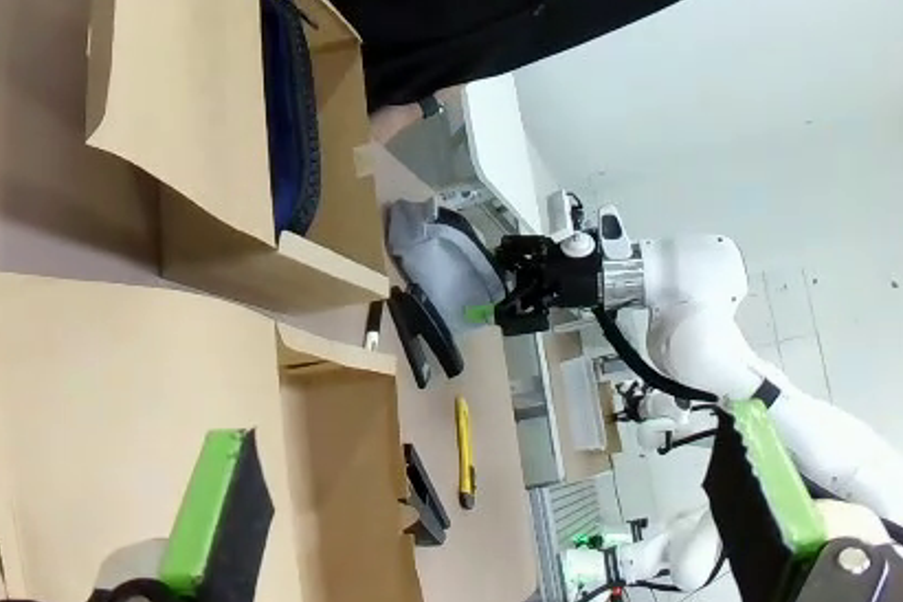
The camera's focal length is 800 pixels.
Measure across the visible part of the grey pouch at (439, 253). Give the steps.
Real span ≈ 16.7 cm
Opposite edges: (397, 203), (482, 304)
Span in pixels = √((482 - 397)² + (304 - 203)²) = 132 px
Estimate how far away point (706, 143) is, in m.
3.783
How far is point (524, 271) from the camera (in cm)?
94.2
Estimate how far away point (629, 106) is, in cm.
347.1
